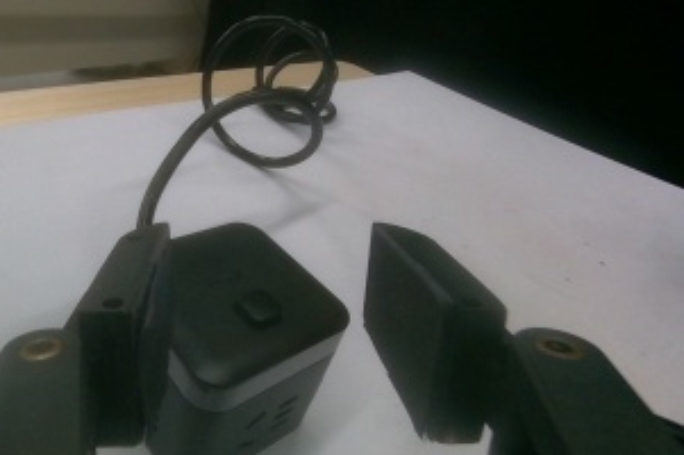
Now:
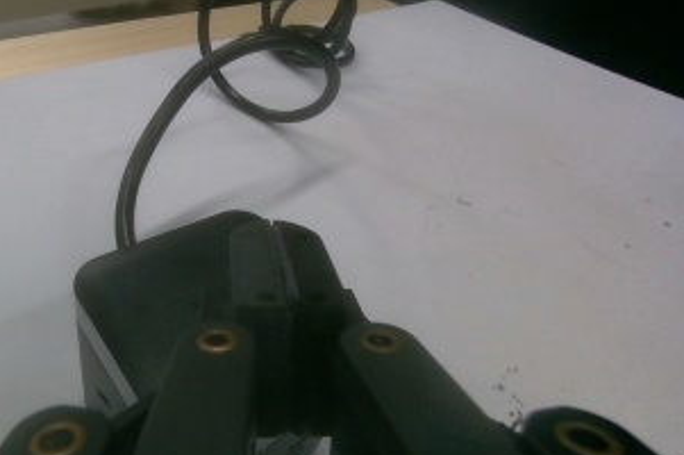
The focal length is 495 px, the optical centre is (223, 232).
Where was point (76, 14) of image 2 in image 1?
[75, 72]
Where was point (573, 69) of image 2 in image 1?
[527, 134]
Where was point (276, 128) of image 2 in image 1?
[267, 172]
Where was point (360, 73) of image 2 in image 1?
[340, 130]
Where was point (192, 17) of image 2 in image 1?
[188, 77]
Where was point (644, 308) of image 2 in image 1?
[579, 328]
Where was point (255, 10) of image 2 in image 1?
[249, 73]
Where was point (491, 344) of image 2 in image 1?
hidden
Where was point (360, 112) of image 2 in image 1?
[340, 162]
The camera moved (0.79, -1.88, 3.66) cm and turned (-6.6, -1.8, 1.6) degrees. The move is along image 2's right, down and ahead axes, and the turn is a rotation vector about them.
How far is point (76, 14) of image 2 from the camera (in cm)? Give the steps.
In image 1: (75, 72)
Lens distortion: small
Corrected for the turn = (75, 72) rotated by (6.6, 1.8, -1.6) degrees = (80, 12)
Shift in x = 80 - 76 = 4 px, too small to triangulate
Depth by eye ~ 147.7 cm
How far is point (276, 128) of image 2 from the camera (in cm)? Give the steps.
In image 1: (267, 172)
Lens distortion: small
Corrected for the turn = (267, 172) rotated by (6.6, 1.8, -1.6) degrees = (281, 111)
Shift in y = 111 - 128 = -17 px
Pixels from centre = 111 - 232 = -121 px
Depth = (focal length * move down - pixels from centre * move ahead) / shift = (495 * (-1.88) - (-121) * 3.66) / (-17) = (-930.6 - (-442.86)) / (-17) = -487.74 / (-17) = 28.7 cm
